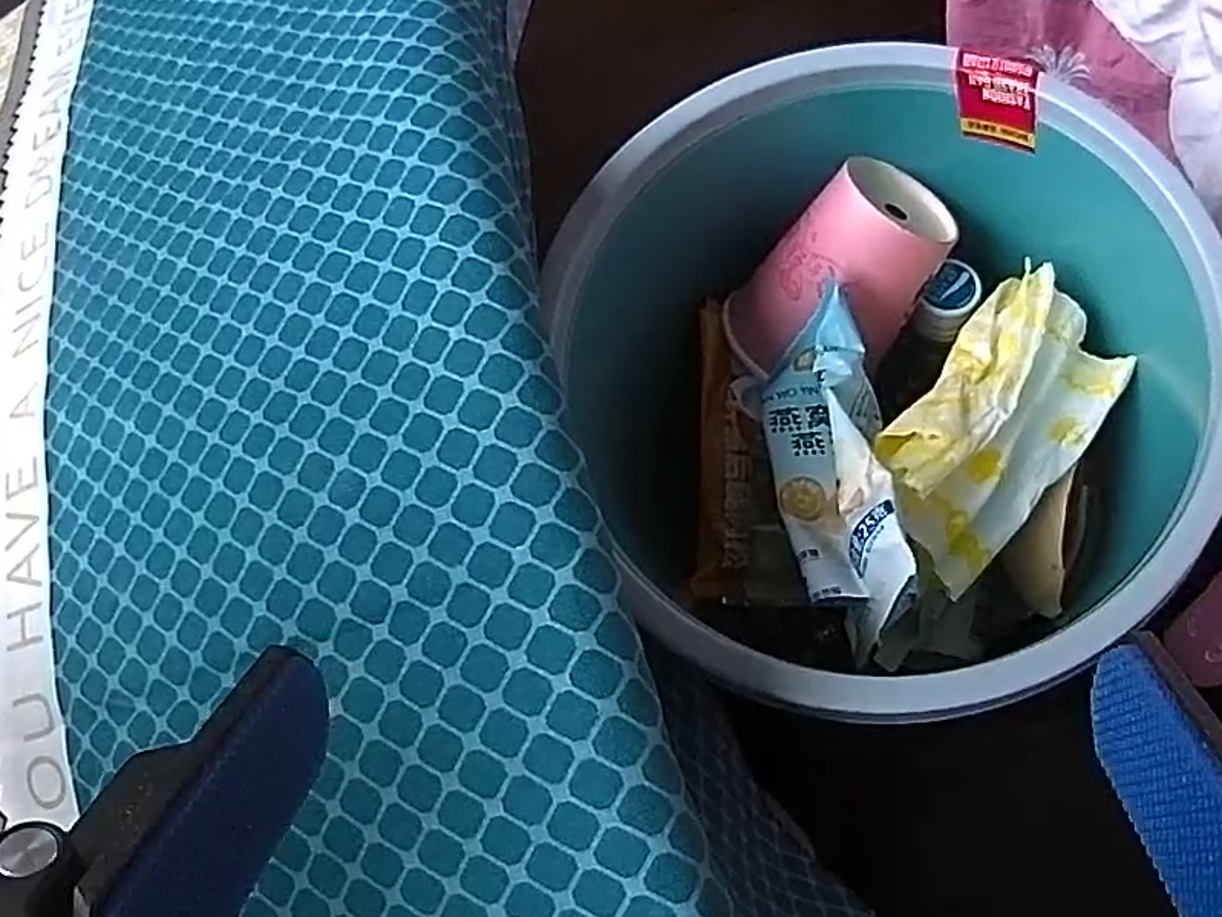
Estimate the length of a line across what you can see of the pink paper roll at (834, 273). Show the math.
True span ≈ 6.1 cm
Endpoints: (784, 231), (901, 330)
Apparent span = sqrt((901 - 784)^2 + (330 - 231)^2) = 153 px
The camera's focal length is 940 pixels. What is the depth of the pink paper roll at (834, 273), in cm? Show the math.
Distance = focal length * true span / apparent span = 940 * 6.1 / 153 = 37.5 cm
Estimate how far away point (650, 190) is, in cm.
34.0
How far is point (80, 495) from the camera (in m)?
0.26
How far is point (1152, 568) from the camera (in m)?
0.24
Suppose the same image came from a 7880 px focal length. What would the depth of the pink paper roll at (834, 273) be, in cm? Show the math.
Distance = focal length * true span / apparent span = 7880 * 6.1 / 153 = 314.2 cm
